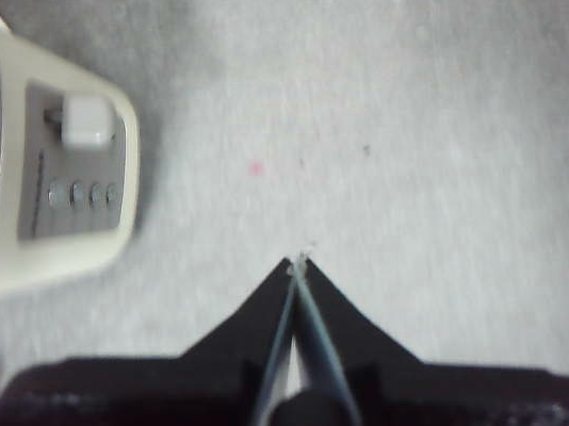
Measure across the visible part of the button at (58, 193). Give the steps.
Physical size ~ 1.6 cm
Edges: (58, 180), (58, 208)
Apparent size = 208 - 180 = 28 px
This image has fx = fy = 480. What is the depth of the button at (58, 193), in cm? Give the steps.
Depth = focal length * physical size / apparent size = 480 * 1.6 / 28 = 27.4 cm
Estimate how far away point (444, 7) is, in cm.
37.9
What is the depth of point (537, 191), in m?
0.367
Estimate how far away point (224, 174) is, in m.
0.388
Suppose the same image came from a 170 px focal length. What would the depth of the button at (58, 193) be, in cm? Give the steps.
Depth = focal length * physical size / apparent size = 170 * 1.6 / 28 = 9.7 cm
